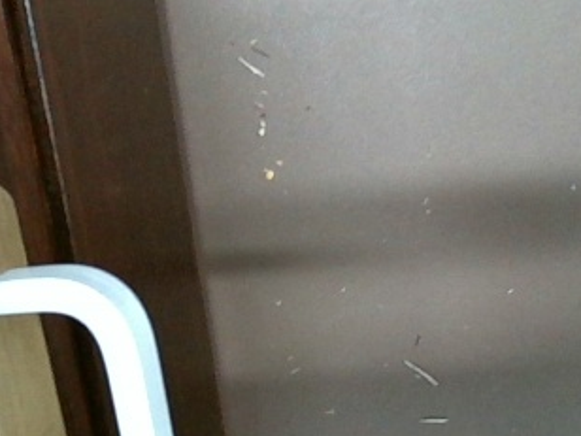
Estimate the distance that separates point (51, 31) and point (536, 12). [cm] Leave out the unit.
16.9
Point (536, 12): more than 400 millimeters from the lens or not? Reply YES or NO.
NO
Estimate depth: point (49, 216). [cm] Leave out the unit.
18.5
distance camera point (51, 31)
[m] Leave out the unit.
0.194
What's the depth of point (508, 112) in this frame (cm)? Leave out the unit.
27.7
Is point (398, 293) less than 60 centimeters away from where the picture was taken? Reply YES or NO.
YES
